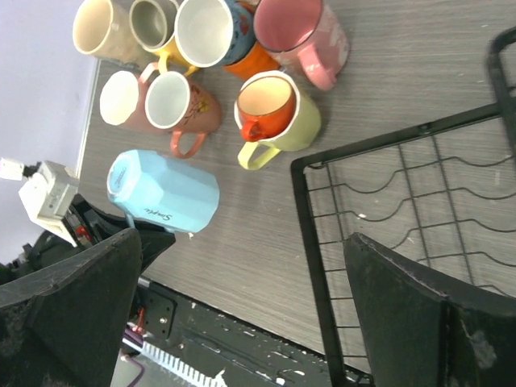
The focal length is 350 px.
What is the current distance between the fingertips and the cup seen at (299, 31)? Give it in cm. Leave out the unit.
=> 31.2
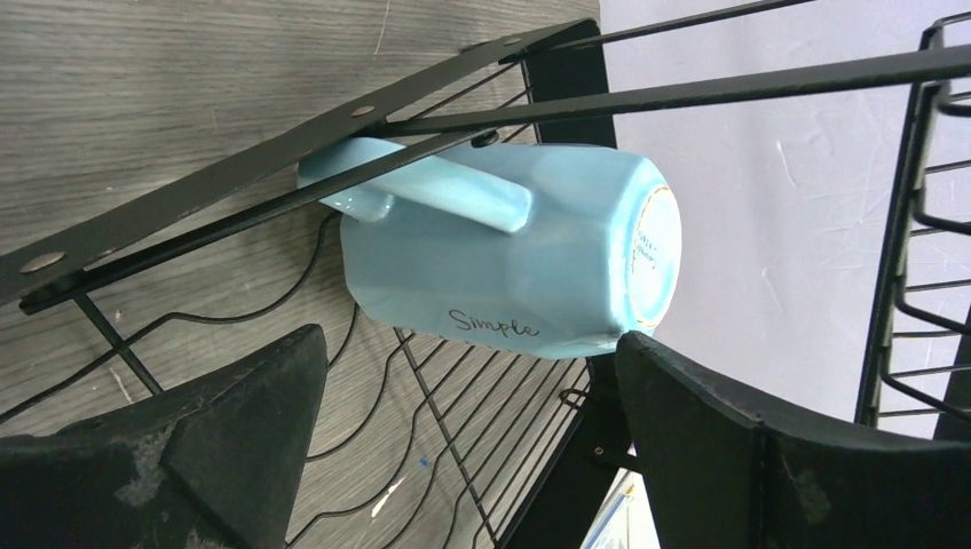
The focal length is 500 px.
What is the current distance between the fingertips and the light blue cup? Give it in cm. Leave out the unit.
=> 3.3
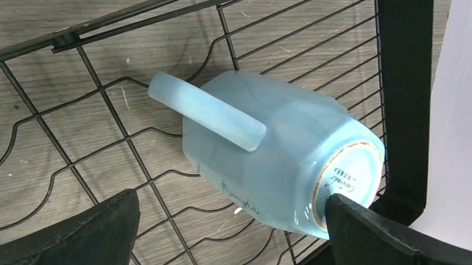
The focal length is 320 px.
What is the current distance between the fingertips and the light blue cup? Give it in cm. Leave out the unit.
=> 3.3
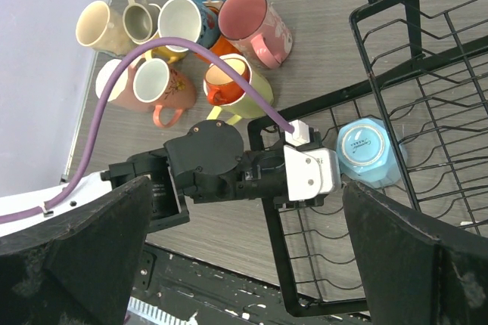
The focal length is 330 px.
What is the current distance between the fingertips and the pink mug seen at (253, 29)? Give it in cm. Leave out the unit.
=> 38.2
